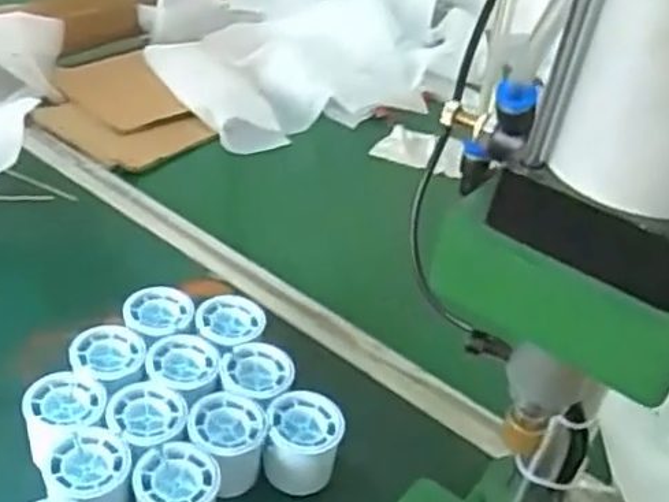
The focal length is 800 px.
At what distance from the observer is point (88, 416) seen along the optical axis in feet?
1.784

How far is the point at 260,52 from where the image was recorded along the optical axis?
1083 mm

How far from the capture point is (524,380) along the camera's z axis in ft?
1.192

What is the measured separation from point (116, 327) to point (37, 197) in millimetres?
277

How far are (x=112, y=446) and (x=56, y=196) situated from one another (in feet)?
1.242

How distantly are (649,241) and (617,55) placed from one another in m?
0.062

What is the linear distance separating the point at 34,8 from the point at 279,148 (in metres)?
0.360

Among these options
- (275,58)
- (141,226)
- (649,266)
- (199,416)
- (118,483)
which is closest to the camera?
(649,266)

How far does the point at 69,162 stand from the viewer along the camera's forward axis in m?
0.875

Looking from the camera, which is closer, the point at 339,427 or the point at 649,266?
the point at 649,266

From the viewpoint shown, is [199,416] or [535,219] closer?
[535,219]

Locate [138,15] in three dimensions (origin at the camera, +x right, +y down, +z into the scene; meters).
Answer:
(-0.284, -0.342, 1.140)

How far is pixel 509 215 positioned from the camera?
0.981ft

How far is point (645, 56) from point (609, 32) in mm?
15

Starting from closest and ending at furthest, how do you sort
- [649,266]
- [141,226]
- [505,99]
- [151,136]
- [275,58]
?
[649,266], [505,99], [141,226], [151,136], [275,58]

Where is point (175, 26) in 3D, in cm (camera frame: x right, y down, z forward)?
(-23.2, -32.8, 115.0)

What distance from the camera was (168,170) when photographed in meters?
0.927

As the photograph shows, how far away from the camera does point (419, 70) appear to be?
3.907 ft

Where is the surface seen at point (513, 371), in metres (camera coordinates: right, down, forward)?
(0.081, 0.054, 0.367)

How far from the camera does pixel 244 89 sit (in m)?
1.049

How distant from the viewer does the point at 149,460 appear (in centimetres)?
52.3

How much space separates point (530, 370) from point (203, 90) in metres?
0.756

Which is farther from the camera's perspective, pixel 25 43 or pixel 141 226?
pixel 25 43
